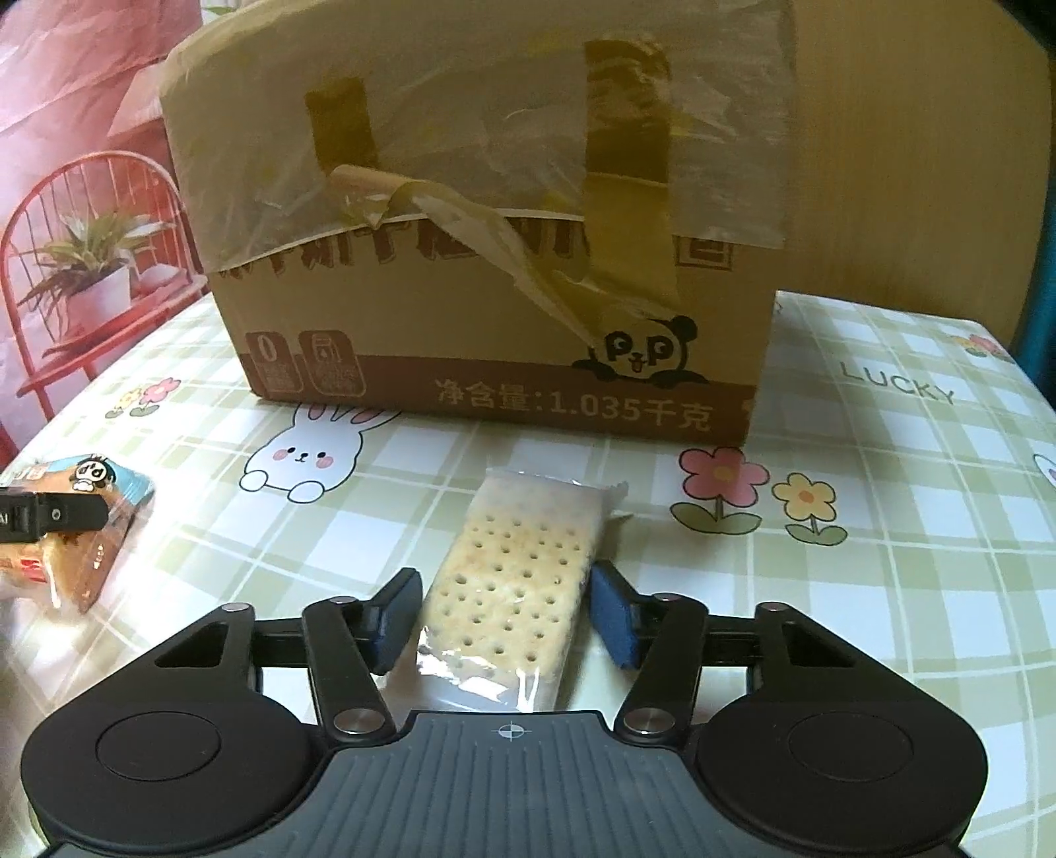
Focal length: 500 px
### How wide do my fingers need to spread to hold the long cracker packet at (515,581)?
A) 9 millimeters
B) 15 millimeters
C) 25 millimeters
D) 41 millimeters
D) 41 millimeters

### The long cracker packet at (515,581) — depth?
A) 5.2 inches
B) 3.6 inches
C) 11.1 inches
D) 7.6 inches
A) 5.2 inches

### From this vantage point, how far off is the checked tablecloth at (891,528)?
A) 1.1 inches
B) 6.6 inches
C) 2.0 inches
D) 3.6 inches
B) 6.6 inches

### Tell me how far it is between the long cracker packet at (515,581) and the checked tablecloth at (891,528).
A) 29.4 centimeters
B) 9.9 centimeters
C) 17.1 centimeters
C) 17.1 centimeters

